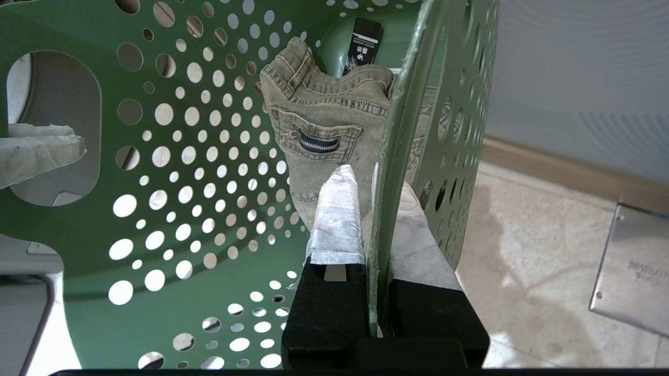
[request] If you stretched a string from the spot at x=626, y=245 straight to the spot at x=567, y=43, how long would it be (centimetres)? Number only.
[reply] 57.2
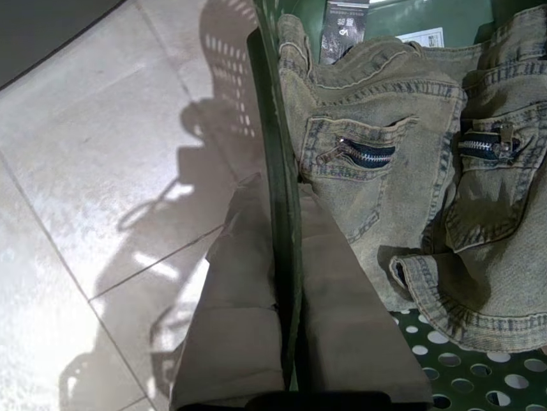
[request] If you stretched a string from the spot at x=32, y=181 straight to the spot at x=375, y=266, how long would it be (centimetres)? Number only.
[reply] 52.3
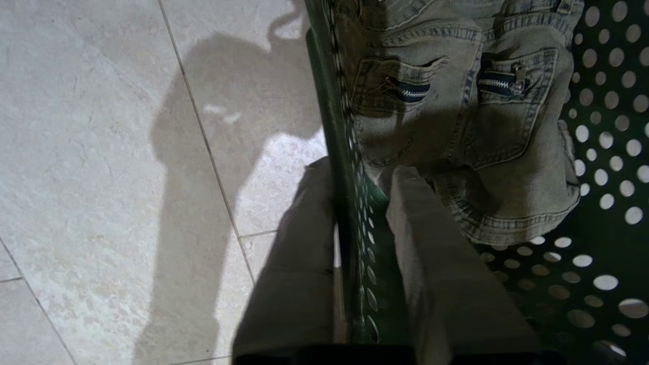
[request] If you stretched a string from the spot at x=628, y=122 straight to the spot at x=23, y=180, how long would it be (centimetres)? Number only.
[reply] 70.9
